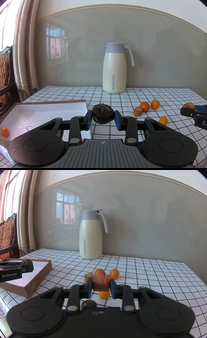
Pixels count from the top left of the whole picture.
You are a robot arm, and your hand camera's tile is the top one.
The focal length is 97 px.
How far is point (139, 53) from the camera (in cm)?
55.2
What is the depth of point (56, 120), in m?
0.088
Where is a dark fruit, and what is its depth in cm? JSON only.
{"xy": [102, 114], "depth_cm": 14.0}
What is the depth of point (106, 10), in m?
0.473
